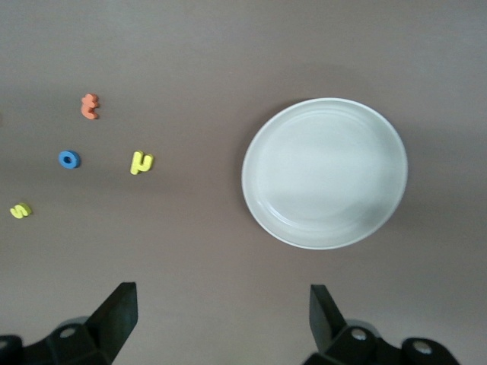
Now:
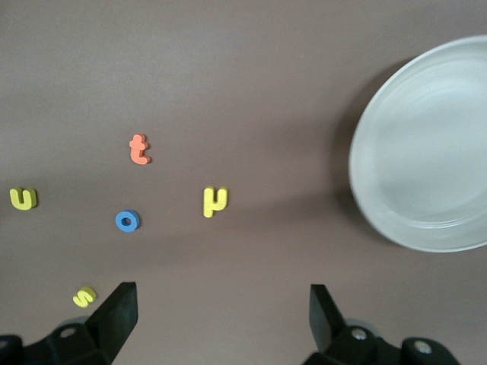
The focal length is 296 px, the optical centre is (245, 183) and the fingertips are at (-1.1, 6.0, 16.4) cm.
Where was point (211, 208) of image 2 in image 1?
[137, 168]
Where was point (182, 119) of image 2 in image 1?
[129, 92]
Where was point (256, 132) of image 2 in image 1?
[184, 119]
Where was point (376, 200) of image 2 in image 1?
[261, 196]
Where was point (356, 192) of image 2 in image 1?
[245, 186]
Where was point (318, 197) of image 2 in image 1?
[222, 182]
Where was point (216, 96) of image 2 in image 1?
[159, 82]
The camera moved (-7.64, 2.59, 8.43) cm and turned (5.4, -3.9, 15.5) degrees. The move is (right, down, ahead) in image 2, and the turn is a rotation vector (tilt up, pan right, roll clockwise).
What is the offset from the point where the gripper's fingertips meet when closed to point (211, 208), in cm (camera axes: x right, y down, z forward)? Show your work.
Match in image 1: (137, 168)
Lens distortion: small
With the camera's turn undone = (137, 168) rotated by (-5.4, 3.9, -15.5) degrees = (162, 222)
Shift in x = 162 − 211 = -49 px
Pixels from centre = 162 − 245 = -83 px
Depth = (focal length × move right − pixels from centre × move ahead) / shift = (296 × (-7.64) − (-83) × 8.43) / (-49) = (-2261.44 − (-699.69)) / (-49) = -1561.75 / (-49) = 31.9 cm
Right of the camera = (x − centre x) × depth / focal length = (211 − 245) × 31.9 / 296 = -3.7 cm
Down from the camera = (y − centre y) × depth / focal length = (208 − 183) × 31.9 / 296 = 2.7 cm
From the fingertips = (right, down, depth) − fingertips = (-3.7, 2.7, 31.9) − (-1.1, 6.0, 16.4) = (-2.6, -3.3, 15.5) cm
Between the fingers? no
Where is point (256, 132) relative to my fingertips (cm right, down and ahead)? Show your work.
Match in image 1: (184, 119)
Lens distortion: small
With the camera's turn undone = (184, 119) rotated by (-5.4, 3.9, -15.5) degrees = (194, 163)
Shift in x = 194 − 256 = -62 px
Pixels from centre = 194 − 245 = -51 px
Depth = (focal length × move right − pixels from centre × move ahead) / shift = (296 × (-7.64) − (-51) × 8.43) / (-62) = (-2261.44 − (-429.93)) / (-62) = -1831.51 / (-62) = 29.5 cm
Right of the camera = (x − centre x) × depth / focal length = (256 − 245) × 29.5 / 296 = 1.1 cm
Down from the camera = (y − centre y) × depth / focal length = (132 − 183) × 29.5 / 296 = -5.1 cm
From the fingertips = (right, down, depth) − fingertips = (1.1, -5.1, 29.5) − (-1.1, 6.0, 16.4) = (2.2, -11.1, 13.1) cm
Between the fingers? no
